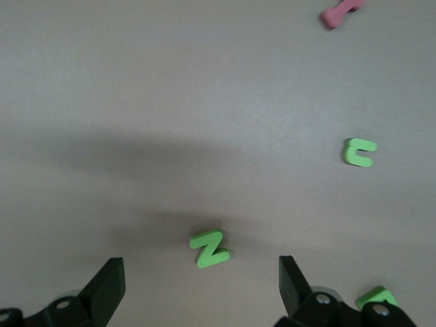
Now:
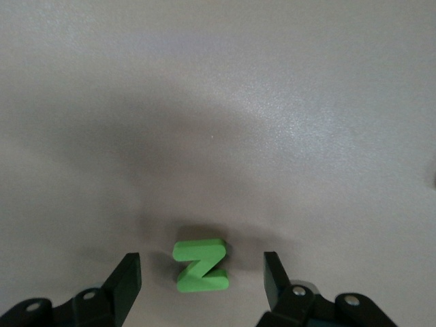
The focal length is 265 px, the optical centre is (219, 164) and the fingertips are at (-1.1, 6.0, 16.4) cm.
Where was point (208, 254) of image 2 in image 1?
[212, 239]
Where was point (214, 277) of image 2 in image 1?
[219, 253]
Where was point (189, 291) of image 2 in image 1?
[206, 266]
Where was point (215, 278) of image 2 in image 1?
[220, 254]
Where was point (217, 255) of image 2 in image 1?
[217, 238]
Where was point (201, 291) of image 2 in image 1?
[213, 264]
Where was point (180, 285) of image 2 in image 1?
[200, 264]
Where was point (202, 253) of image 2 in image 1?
[208, 239]
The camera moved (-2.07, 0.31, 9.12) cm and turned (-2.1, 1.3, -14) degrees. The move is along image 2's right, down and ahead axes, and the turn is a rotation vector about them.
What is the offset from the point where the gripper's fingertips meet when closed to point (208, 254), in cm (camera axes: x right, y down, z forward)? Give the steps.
In image 1: (212, 239)
Lens distortion: small
Without the rotation = (212, 239) rotated by (2.1, -1.3, 14) degrees = (190, 224)
Parallax in y = 224 - 254 = -30 px
Pixels from centre = 224 - 164 = 60 px
Depth = (focal length * move down - pixels from centre * move ahead) / parallax = (265 * 0.31 - 60 * 9.12) / (-30) = (82.15 - 547.2) / (-30) = -465.05 / (-30) = 15.5 cm
Right of the camera = (x - centre x) * depth / focal length = (208 - 219) * 15.5 / 265 = -0.6 cm
Down from the camera = (y - centre y) * depth / focal length = (254 - 164) * 15.5 / 265 = 5.3 cm
From the fingertips = (right, down, depth) - fingertips = (-0.6, 5.3, 15.5) - (-1.1, 6.0, 16.4) = (0.5, -0.7, -0.9) cm
Is that point where the fingertips would close? yes
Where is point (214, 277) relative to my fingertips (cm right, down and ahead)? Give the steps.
In image 1: (219, 253)
Lens distortion: small
Without the rotation = (219, 253) rotated by (2.1, -1.3, 14) degrees = (193, 239)
Parallax in y = 239 - 277 = -38 px
Pixels from centre = 239 - 164 = 75 px
Depth = (focal length * move down - pixels from centre * move ahead) / parallax = (265 * 0.31 - 75 * 9.12) / (-38) = (82.15 - 684) / (-38) = -601.85 / (-38) = 15.8 cm
Right of the camera = (x - centre x) * depth / focal length = (214 - 219) * 15.8 / 265 = -0.3 cm
Down from the camera = (y - centre y) * depth / focal length = (277 - 164) * 15.8 / 265 = 6.7 cm
From the fingertips = (right, down, depth) - fingertips = (-0.3, 6.7, 15.8) - (-1.1, 6.0, 16.4) = (0.8, 0.7, -0.6) cm
Is that point where the fingertips would close? yes
